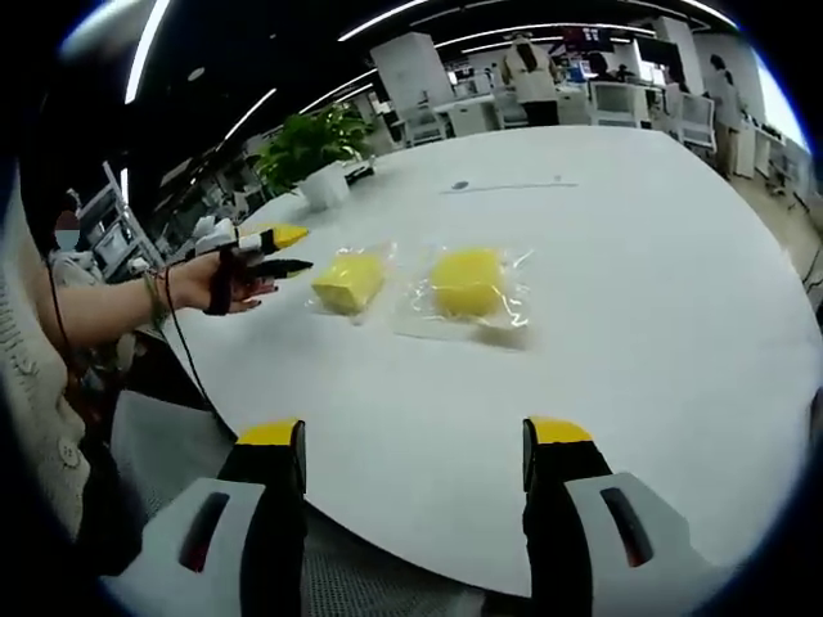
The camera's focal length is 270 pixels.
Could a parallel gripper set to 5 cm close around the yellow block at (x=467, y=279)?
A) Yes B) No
B)
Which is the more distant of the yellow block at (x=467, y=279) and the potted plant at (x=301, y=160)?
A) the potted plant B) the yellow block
A)
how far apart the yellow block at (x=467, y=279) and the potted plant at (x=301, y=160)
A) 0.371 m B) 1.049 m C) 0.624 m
C)
